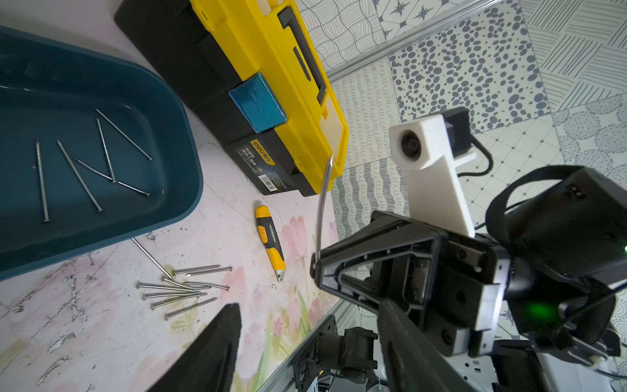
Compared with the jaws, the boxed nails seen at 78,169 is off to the left.
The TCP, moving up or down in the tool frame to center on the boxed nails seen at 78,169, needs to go 0.004m up.
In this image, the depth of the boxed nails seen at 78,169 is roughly 0.227m.
